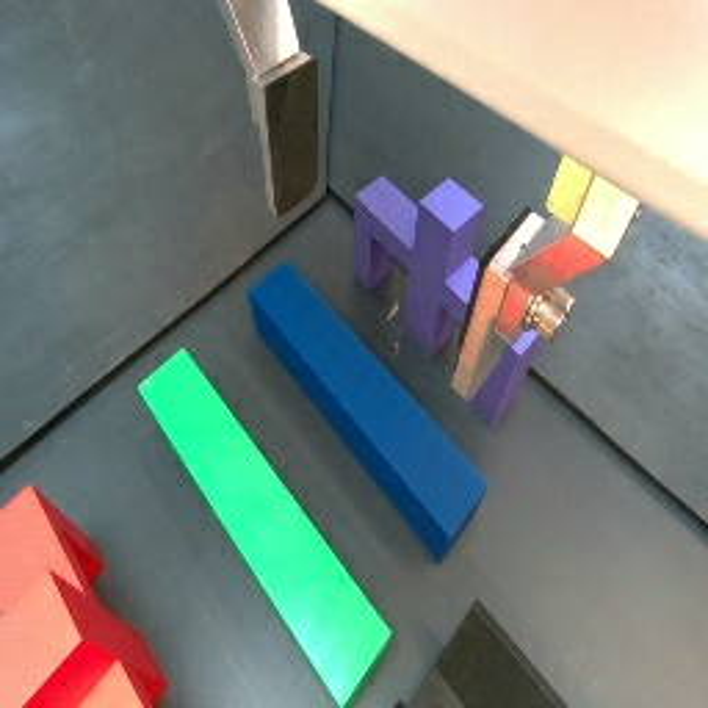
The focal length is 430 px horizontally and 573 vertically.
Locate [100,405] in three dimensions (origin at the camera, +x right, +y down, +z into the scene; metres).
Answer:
(-0.187, 0.028, 0.329)

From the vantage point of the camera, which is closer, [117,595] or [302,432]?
[117,595]

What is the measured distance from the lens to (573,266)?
0.337 feet

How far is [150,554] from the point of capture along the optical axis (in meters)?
0.28

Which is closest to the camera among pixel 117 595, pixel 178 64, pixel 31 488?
pixel 31 488

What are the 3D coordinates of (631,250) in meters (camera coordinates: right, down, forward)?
(0.188, -0.053, 0.282)

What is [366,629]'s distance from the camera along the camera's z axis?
22.5cm

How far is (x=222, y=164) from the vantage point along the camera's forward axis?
1.220 feet

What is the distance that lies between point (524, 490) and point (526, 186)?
17.4 centimetres

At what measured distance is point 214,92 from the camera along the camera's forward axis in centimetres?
36.4

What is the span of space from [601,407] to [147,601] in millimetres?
320

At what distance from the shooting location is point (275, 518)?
251 mm

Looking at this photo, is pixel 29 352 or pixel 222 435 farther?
pixel 29 352

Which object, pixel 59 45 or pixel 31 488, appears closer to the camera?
pixel 31 488

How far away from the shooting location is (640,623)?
25.8 centimetres

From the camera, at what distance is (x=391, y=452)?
0.27 metres

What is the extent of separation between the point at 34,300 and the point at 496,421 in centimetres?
34.0

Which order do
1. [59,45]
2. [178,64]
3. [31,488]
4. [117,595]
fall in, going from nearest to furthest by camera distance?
[31,488] → [117,595] → [59,45] → [178,64]

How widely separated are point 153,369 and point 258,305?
0.10 meters

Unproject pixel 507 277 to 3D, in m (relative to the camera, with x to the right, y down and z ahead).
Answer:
(0.043, -0.016, 0.114)

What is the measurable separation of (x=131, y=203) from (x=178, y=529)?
0.19 meters

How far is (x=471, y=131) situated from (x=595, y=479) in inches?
8.79

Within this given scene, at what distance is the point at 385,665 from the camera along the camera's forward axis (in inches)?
9.83
